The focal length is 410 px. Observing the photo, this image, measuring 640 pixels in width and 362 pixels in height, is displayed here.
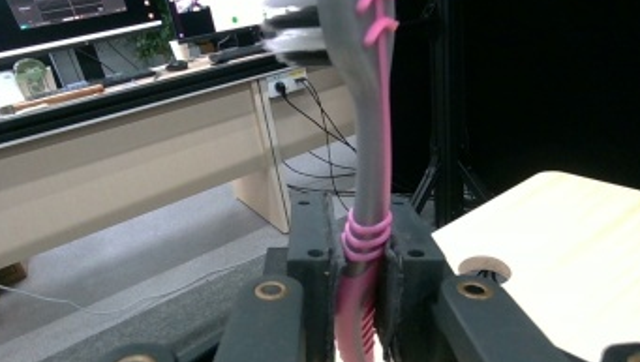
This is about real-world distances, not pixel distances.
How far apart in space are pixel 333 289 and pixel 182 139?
56.67 inches

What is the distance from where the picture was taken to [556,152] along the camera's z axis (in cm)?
116.5

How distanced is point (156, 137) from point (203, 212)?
2.671 ft

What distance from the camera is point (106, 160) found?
131.2 centimetres

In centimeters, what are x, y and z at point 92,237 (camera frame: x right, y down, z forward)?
(-118.2, 29.4, 207.6)

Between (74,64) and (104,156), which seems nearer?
(104,156)

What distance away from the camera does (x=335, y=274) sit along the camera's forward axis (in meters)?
0.083

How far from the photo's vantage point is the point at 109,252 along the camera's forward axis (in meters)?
1.899

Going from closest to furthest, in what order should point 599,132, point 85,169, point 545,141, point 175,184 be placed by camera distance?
point 599,132 < point 545,141 < point 85,169 < point 175,184

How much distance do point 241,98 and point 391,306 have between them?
147.8cm

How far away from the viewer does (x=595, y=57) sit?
100.5 cm

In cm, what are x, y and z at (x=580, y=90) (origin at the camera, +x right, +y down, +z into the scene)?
(67.0, -23.1, 105.8)

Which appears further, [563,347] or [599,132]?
[599,132]

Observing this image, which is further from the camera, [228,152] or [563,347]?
[228,152]

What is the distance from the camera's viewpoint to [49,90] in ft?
4.921

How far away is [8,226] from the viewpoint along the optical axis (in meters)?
1.225

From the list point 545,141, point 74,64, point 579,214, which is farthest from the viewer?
point 74,64

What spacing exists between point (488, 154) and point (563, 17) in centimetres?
46.9

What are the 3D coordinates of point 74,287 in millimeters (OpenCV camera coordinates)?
(-1037, 452, 1670)

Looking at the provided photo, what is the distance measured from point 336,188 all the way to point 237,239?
53.8 cm

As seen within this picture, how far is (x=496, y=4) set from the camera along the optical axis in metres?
1.172

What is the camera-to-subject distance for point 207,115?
1443 millimetres

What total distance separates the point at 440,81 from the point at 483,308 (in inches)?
53.83
